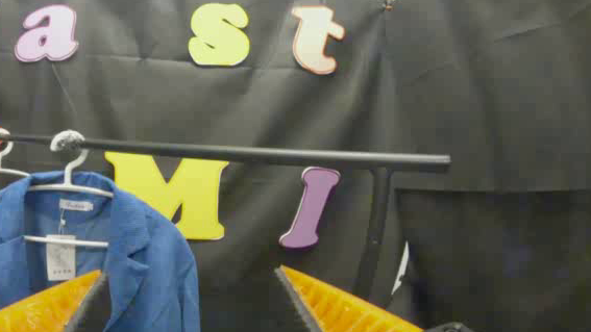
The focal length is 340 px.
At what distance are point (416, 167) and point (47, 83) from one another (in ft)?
3.11

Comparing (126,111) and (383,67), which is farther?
(383,67)

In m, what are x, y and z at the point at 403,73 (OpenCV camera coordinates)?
(0.393, -0.342, 1.089)

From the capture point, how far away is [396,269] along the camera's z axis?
1113 millimetres

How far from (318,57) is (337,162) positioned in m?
0.81

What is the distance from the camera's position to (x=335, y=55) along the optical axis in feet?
3.57

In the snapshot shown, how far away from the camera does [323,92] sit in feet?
3.51

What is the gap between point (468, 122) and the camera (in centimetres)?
84.5

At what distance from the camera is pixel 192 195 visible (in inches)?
35.13

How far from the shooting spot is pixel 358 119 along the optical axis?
110.3cm

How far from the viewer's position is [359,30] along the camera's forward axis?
112.4 centimetres

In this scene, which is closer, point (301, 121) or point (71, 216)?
point (71, 216)

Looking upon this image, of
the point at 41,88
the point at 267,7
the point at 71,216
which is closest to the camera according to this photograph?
the point at 71,216

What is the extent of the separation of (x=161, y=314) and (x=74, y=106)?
0.69 metres

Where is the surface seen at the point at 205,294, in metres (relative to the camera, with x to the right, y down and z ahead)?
(-0.242, 0.442, 0.923)

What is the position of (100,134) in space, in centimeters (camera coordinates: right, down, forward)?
(-52.5, -9.4, 80.1)

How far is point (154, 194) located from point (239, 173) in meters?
0.25

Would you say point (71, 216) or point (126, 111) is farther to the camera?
point (126, 111)

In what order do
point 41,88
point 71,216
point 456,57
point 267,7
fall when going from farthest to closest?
point 267,7
point 456,57
point 41,88
point 71,216

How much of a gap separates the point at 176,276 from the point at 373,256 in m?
0.31

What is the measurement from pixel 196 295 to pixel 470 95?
0.86 metres

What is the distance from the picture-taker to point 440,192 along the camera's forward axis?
93.3cm

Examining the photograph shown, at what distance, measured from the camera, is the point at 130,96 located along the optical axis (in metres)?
0.84
